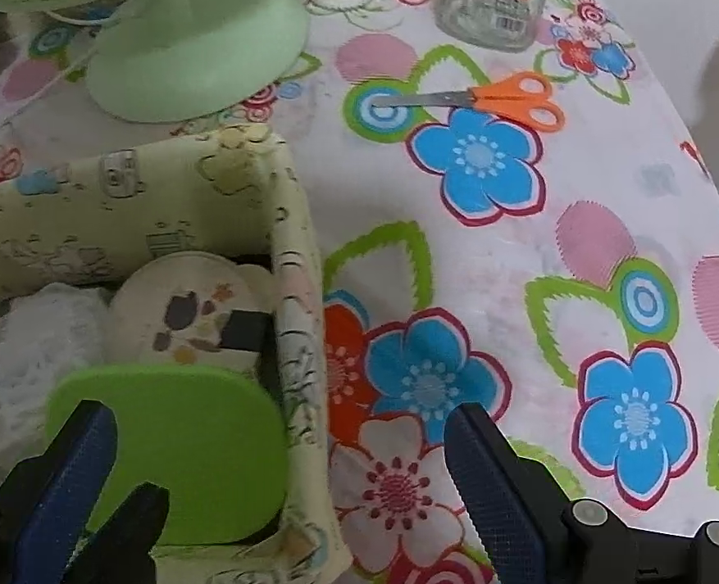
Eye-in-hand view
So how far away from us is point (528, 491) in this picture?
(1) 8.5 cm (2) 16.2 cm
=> (1)
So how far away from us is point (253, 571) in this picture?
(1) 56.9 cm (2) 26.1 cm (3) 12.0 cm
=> (3)
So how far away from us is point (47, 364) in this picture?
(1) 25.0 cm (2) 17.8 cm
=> (2)
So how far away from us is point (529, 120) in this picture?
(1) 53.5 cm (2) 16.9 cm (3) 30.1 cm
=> (3)
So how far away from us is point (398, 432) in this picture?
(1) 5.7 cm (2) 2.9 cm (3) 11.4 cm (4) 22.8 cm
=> (4)
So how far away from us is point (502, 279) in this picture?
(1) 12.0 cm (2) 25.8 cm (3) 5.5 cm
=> (2)
